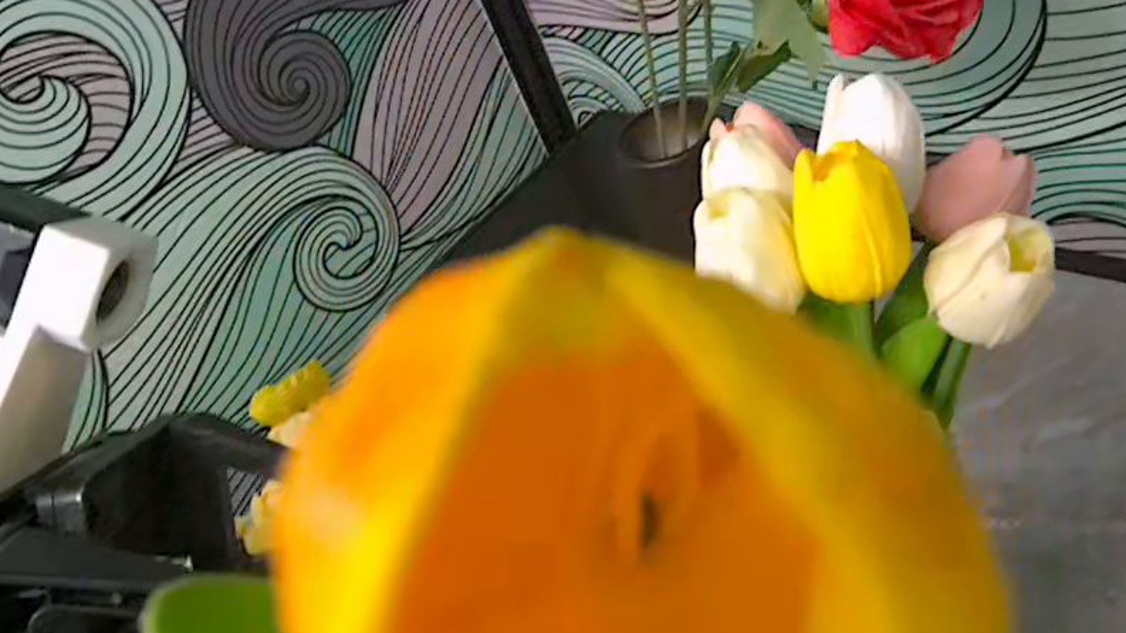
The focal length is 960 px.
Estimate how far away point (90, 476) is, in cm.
27.9
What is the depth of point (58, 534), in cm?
24.9
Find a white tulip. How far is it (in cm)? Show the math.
Pixel: (994, 267)
Opposite edges: (988, 216), (988, 347)
Apparent size = 347 - 216 = 131 px
Physical size ~ 3.7 cm
Depth = focal length * physical size / apparent size = 960 * 3.7 / 131 = 27.1 cm
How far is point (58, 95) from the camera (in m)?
0.667
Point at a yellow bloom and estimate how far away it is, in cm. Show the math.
Pixel: (852, 232)
Opposite edges: (795, 234), (905, 212)
Apparent size = sqrt((905 - 795)**2 + (234 - 212)**2) = 112 px
Physical size ~ 3.2 cm
Depth = focal length * physical size / apparent size = 960 * 3.2 / 112 = 27.4 cm
